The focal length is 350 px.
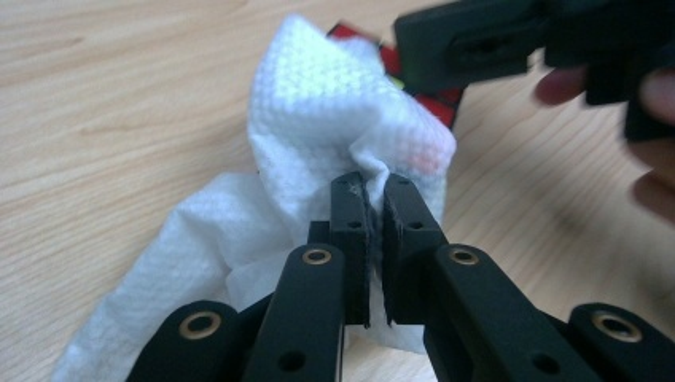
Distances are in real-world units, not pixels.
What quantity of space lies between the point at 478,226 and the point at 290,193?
114 millimetres

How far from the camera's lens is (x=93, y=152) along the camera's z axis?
13.9 centimetres

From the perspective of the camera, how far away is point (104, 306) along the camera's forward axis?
0.344 feet

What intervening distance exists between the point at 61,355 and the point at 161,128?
0.305ft

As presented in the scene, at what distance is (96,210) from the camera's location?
12.7 centimetres

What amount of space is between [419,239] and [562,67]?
7.6 centimetres

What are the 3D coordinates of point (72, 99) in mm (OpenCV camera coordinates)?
(-116, -40, 150)

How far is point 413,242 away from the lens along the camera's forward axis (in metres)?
0.065

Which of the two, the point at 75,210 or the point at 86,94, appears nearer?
the point at 75,210

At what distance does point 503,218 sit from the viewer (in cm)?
17.4

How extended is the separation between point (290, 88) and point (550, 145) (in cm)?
19.3

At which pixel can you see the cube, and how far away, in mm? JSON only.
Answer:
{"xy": [440, 102], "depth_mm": 122}

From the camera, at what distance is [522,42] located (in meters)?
0.099

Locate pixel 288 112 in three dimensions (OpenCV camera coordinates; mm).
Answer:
(-13, -22, 95)

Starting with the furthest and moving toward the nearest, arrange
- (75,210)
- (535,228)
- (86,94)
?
(535,228)
(86,94)
(75,210)

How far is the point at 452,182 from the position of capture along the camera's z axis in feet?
0.589

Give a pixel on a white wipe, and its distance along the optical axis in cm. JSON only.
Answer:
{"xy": [335, 112], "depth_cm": 10.1}

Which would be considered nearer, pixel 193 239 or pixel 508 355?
pixel 508 355

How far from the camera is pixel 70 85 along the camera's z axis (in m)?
0.154
